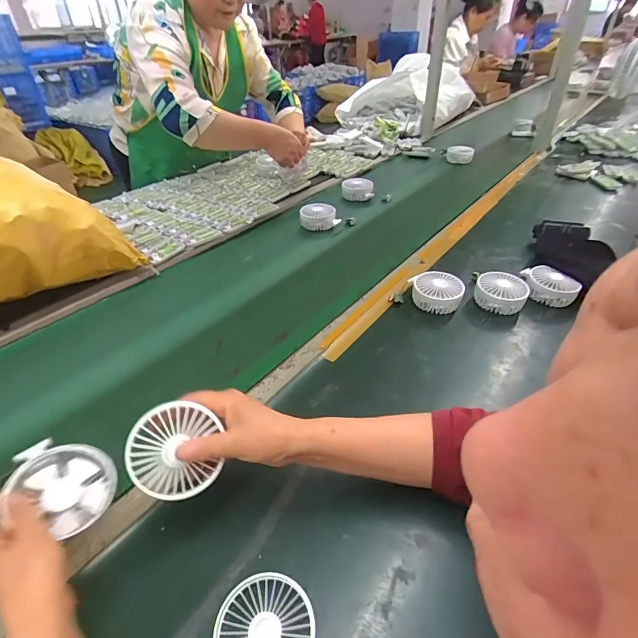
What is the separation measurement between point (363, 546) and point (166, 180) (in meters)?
1.123

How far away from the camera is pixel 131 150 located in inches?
45.54

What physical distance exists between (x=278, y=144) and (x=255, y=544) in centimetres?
87.2

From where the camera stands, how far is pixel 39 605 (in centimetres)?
30.1

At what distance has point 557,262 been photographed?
2.490ft

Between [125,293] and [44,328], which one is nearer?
[44,328]

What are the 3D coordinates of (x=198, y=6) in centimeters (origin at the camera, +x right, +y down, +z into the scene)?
(-28.0, -72.2, 93.6)

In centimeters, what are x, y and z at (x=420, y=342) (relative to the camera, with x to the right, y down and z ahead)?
(16.8, 3.9, 66.5)

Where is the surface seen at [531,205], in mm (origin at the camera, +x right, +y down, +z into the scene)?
(558, -299, 1063)

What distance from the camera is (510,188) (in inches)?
45.37

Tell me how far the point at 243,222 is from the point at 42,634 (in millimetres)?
819

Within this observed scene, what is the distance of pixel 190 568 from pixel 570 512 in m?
0.361

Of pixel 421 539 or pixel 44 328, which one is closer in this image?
pixel 421 539

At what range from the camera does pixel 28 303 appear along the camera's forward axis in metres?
0.732

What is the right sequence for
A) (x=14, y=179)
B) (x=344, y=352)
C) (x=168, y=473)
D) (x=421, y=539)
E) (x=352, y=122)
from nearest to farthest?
1. (x=168, y=473)
2. (x=421, y=539)
3. (x=344, y=352)
4. (x=14, y=179)
5. (x=352, y=122)

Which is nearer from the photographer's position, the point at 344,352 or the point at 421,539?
the point at 421,539

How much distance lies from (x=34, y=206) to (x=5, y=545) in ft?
1.871

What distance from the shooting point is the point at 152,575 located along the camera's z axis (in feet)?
1.258

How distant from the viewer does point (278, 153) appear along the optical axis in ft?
3.291

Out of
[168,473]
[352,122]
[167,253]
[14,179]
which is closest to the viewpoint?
[168,473]

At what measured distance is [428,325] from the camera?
2.283ft

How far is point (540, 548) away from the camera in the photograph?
36.2 cm

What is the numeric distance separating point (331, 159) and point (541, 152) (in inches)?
29.73
